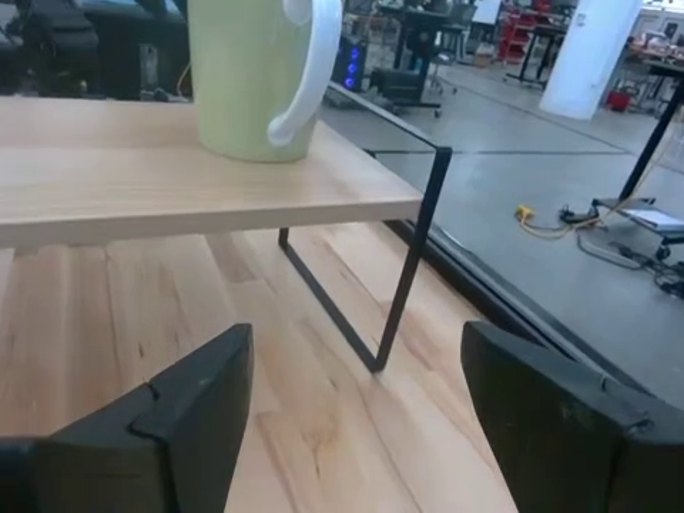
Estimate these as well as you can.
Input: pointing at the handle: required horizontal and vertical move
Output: 2.2 cm to the left; 4.0 cm up
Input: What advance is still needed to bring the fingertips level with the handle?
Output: approx. 17.2 cm
